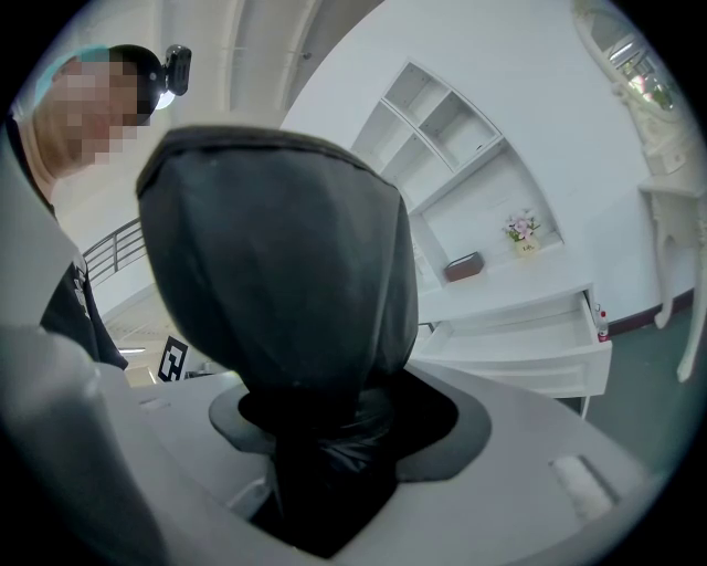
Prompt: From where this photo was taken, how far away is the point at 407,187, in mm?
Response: 1070

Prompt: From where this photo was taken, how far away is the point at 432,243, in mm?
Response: 1039

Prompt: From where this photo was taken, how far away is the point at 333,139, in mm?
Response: 1306

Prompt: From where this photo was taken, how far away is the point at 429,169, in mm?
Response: 891

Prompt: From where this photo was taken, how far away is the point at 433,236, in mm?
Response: 1076

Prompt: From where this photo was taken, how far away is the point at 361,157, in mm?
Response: 1017

